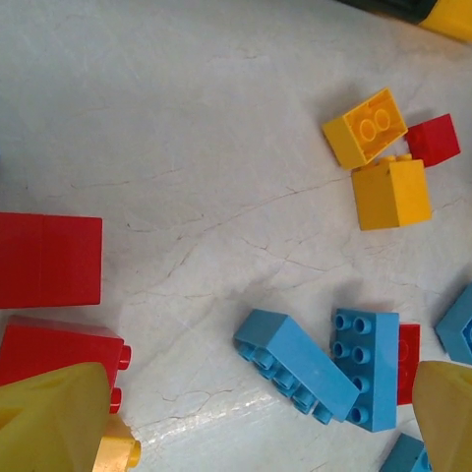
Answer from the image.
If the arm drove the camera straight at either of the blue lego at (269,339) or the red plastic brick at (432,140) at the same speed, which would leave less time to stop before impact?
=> The blue lego
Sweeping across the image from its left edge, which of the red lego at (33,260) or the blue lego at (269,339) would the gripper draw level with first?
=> The red lego
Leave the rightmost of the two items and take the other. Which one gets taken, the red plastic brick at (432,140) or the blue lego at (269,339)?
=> The blue lego
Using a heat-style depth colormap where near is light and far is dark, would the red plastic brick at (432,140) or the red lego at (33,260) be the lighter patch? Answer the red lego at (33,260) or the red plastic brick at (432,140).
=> The red lego
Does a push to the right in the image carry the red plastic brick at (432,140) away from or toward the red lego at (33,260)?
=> Away from
